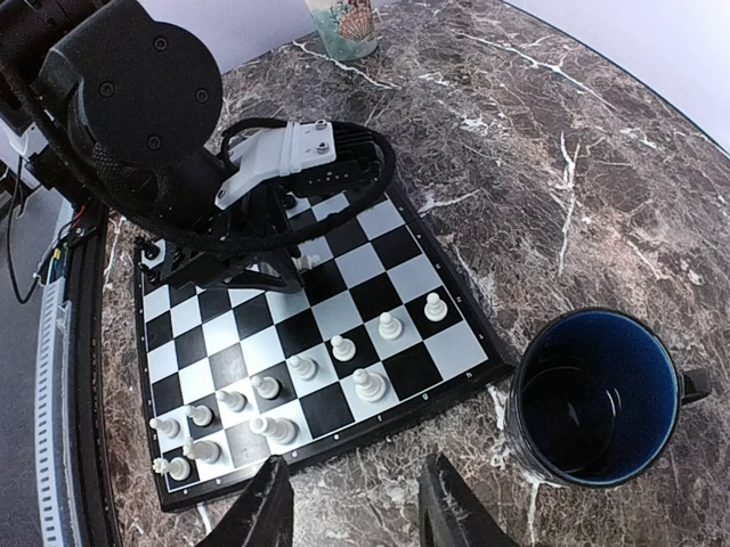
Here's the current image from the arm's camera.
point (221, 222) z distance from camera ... 211 millimeters
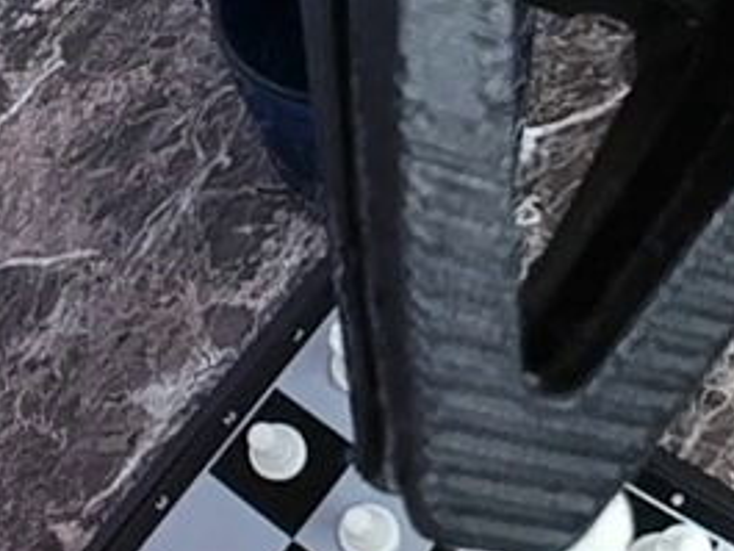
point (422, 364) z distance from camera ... 77 millimeters
